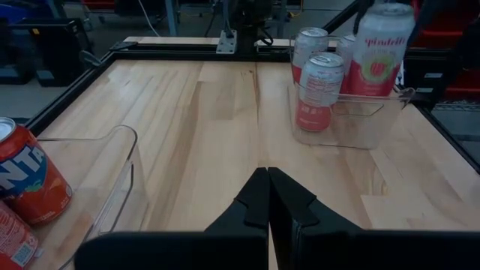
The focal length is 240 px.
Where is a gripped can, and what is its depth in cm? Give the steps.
Position in the image: (387, 22)
Endpoints: (355, 42), (403, 56)
Span in the image = √((403 - 355)² + (56 - 42)²) = 50 px
Actual span ≈ 6.6 cm
Distance = focal length × actual span / span in the image = 240 × 6.6 / 50 = 31.7 cm
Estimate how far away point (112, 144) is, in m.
0.410
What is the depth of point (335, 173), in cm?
36.9
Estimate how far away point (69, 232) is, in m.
0.291
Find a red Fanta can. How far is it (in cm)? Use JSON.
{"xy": [19, 241], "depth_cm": 24.1}
